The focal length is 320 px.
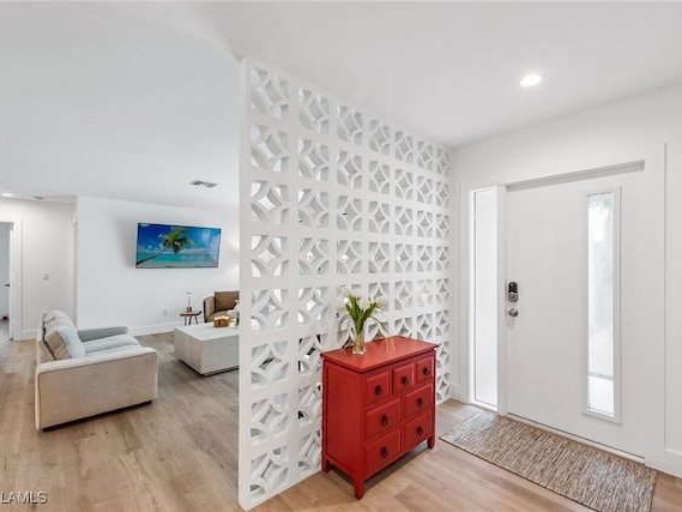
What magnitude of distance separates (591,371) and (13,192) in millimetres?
7515

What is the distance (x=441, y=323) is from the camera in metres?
3.19

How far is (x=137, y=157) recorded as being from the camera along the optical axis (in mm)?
3754

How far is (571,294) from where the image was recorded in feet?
8.28

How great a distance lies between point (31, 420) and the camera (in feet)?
9.28

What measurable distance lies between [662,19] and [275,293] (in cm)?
243

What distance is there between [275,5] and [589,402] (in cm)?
329

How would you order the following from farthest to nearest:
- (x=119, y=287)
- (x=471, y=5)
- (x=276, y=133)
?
(x=119, y=287), (x=276, y=133), (x=471, y=5)

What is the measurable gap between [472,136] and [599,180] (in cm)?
106

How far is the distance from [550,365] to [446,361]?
3.01 ft

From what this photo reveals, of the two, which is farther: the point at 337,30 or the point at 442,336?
the point at 442,336

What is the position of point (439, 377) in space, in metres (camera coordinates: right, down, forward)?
(0.96, 1.18, 3.13)

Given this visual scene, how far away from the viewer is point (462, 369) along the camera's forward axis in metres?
3.13

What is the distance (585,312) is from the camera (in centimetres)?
246

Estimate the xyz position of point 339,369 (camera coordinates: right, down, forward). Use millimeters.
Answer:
(-6, 705, 1999)

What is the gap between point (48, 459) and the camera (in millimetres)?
2263

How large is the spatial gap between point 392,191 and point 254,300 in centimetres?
147

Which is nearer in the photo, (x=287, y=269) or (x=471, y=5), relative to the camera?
(x=471, y=5)

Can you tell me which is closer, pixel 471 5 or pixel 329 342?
pixel 471 5

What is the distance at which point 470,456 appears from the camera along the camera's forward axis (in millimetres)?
2283

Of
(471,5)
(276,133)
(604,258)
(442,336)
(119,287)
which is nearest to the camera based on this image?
(471,5)

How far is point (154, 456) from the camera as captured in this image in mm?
2303

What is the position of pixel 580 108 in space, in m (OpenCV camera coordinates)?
(1.82, -1.12, 2.41)
